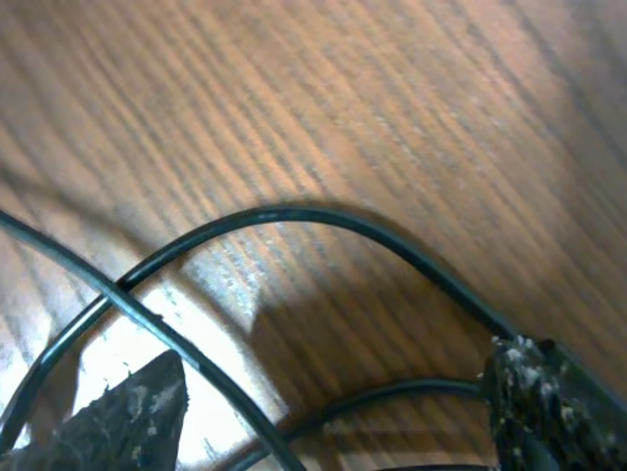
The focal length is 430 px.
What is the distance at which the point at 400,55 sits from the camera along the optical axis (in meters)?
0.123

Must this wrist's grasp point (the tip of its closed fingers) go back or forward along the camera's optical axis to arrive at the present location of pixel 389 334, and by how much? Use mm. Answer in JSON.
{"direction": "forward", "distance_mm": 24}

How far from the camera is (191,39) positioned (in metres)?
0.129

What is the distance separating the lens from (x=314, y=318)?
121 millimetres

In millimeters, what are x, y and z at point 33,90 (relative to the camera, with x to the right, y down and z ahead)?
(-87, -45, 132)

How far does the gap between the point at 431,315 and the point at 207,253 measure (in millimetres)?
67

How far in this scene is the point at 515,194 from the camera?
0.118m

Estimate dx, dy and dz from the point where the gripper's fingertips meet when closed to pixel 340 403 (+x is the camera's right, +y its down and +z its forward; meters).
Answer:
(0.005, 0.012, 0.023)

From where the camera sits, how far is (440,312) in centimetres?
11.8

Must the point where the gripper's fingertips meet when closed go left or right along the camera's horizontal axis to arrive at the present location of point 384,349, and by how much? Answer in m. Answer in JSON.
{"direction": "right", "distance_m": 0.017}

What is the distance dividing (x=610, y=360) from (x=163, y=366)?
0.382 feet

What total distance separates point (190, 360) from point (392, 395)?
0.057m

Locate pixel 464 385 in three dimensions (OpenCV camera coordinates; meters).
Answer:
(0.042, 0.041, 0.116)

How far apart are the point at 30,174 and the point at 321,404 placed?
0.365 ft

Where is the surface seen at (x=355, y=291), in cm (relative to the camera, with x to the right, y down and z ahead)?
(1.2, 1.6, 12.1)

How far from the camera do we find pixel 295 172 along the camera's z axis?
0.124m

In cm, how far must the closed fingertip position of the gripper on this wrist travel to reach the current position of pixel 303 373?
2.7

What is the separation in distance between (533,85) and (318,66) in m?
0.063

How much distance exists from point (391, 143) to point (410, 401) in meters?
0.073

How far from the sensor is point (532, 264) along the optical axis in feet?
0.383

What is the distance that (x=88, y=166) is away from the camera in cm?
12.9

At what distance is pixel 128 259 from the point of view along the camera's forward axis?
127mm
